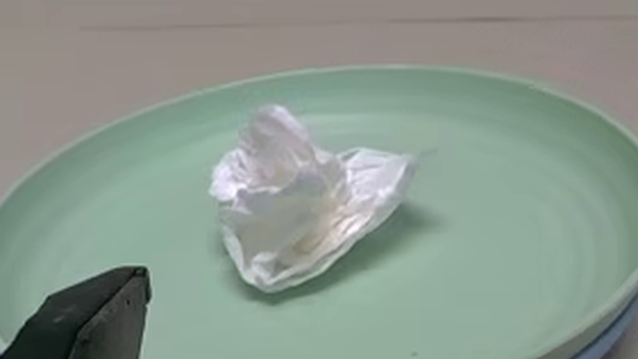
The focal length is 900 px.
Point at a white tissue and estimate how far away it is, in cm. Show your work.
Pixel: (298, 201)
Endpoints: (212, 175), (364, 234)
Apparent span = √((364 − 212)² + (234 − 175)²) = 163 px
Actual span ≈ 4.5 cm
Depth = focal length × actual span ÷ apparent span = 900 × 4.5 ÷ 163 = 24.8 cm
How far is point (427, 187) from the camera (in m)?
0.29
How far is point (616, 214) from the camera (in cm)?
24.6
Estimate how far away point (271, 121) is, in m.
0.24
